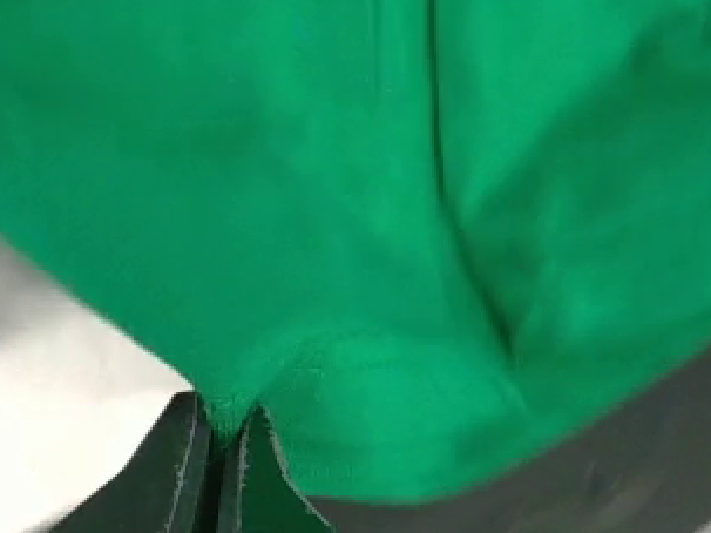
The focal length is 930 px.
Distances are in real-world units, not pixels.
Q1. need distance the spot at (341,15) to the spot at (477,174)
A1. 0.056 meters.

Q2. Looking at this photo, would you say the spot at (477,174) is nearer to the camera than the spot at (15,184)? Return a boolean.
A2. False

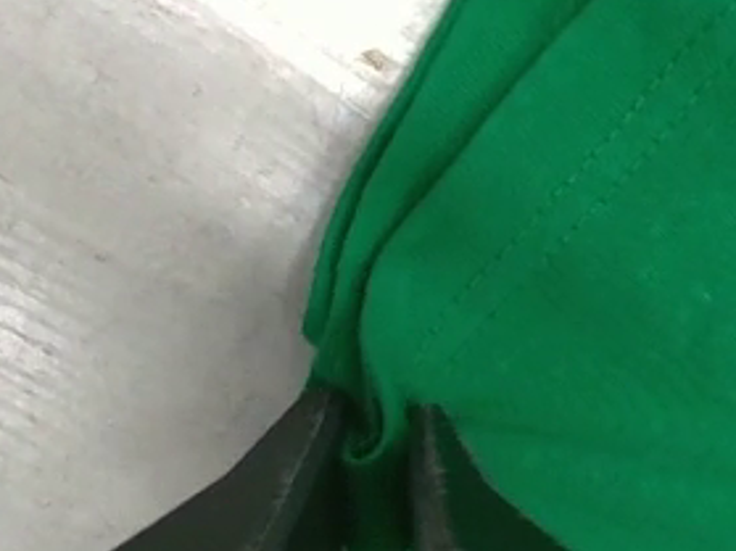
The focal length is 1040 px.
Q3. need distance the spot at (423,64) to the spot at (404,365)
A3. 0.043 meters.

